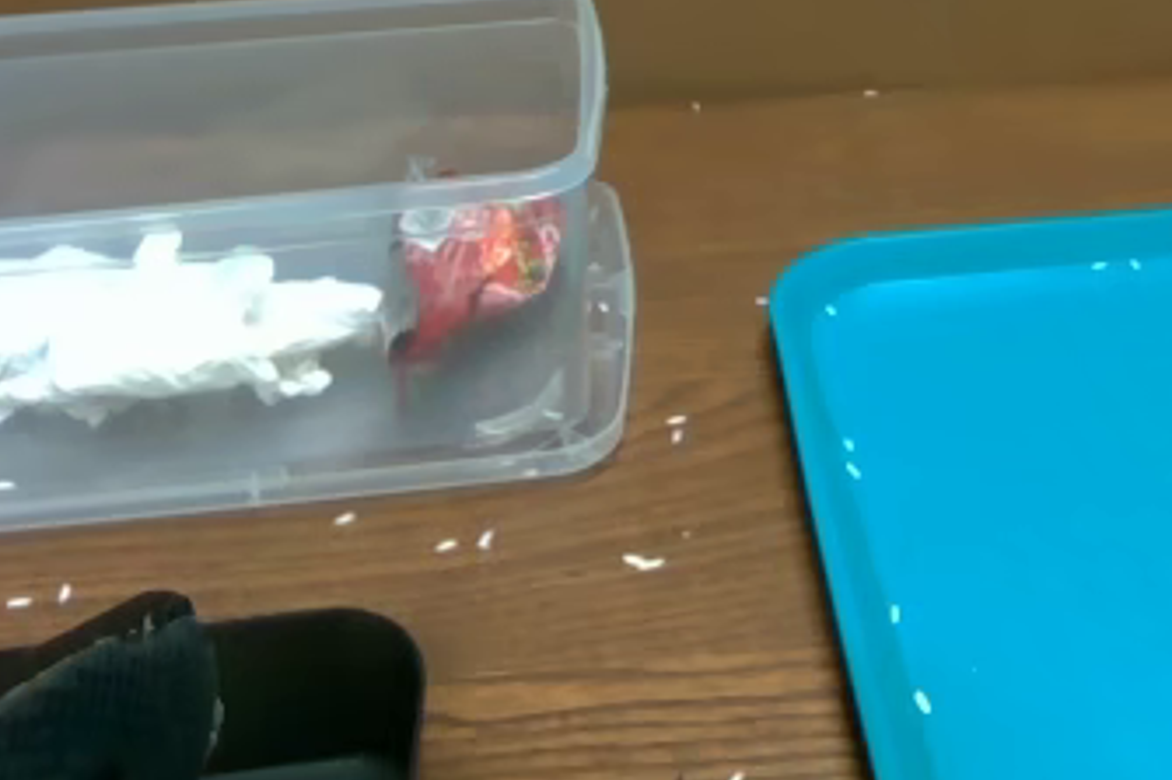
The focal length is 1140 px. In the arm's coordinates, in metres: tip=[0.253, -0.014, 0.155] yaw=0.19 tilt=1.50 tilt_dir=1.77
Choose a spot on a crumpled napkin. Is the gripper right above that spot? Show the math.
Crumpled napkin: pixel (40, 334)
Going straight down, the gripper lands: below the image
Offset right in the image ≈ -0.216 m
Offset up in the image ≈ 0.213 m
Image right, in the arm's axes = (cos(yaw), sin(yaw)) = (cos(0.19), sin(0.19)) = (0.982, 0.189)
Image up, in the arm's axes = (-sin(yaw), cos(yaw)) = (-0.189, 0.982)
Move = offset right * image right + offset up * image up = -0.216 * (0.982, 0.189) + 0.213 * (-0.189, 0.982) = (-0.252, 0.168) m
Goal = tip + move = (0.253, -0.014) + (-0.252, 0.168) = (0.001, 0.154) m
Length of the move = sqrt((-0.252)^2 + 0.168^2) = 0.303 m
Lined up (within 0.02 m)? 0.303 >= 0.02, so no
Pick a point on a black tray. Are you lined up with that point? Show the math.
Black tray: pixel (320, 687)
Going straight down, the gripper lands: below the image
Offset right in the image ≈ -0.103 m
Offset up in the image ≈ 0.110 m
Image right, in the arm's axes = (cos(yaw), sin(yaw)) = (cos(0.19), sin(0.19)) = (0.982, 0.189)
Image up, in the arm's axes = (-sin(yaw), cos(yaw)) = (-0.189, 0.982)
Move = offset right * image right + offset up * image up = -0.103 * (0.982, 0.189) + 0.110 * (-0.189, 0.982) = (-0.122, 0.089) m
Goal = tip + move = (0.253, -0.014) + (-0.122, 0.089) = (0.131, 0.075) m
Length of the move = sqrt((-0.122)^2 + 0.089^2) = 0.151 m
Lined up (within 0.02 m)? 0.151 >= 0.02, so no
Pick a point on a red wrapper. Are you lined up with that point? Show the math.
Red wrapper: pixel (481, 271)
Going straight down, the gripper lands: below the image
Offset right in the image ≈ -0.084 m
Offset up in the image ≈ 0.222 m
Image right, in the arm's axes = (cos(yaw), sin(yaw)) = (cos(0.19), sin(0.19)) = (0.982, 0.189)
Image up, in the arm's axes = (-sin(yaw), cos(yaw)) = (-0.189, 0.982)
Move = offset right * image right + offset up * image up = -0.084 * (0.982, 0.189) + 0.222 * (-0.189, 0.982) = (-0.124, 0.202) m
Goal = tip + move = (0.253, -0.014) + (-0.124, 0.202) = (0.129, 0.188) m
Length of the move = sqrt((-0.124)^2 + 0.202^2) = 0.237 m
Lined up (within 0.02 m)? 0.237 >= 0.02, so no
